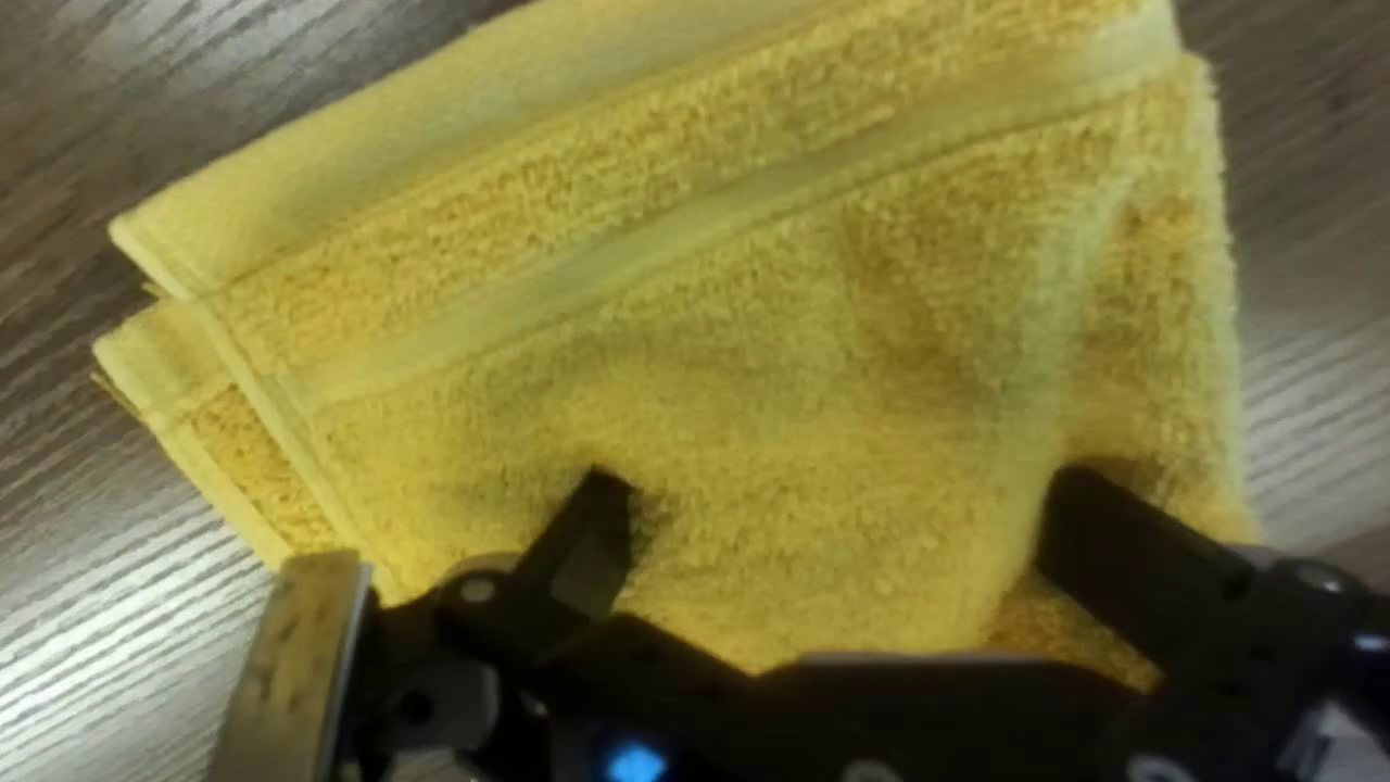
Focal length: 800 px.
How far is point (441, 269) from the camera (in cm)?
12.5
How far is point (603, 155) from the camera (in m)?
0.118
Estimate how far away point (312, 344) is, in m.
0.131
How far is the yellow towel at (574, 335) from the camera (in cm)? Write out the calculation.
True size ~ 18.5 cm
Edge pixels: (110, 335), (1233, 335)
Size in pixels = 1233 - 110 = 1123 px
Depth = focal length * true size / size in pixels = 800 * 18.5 / 1123 = 13.2 cm
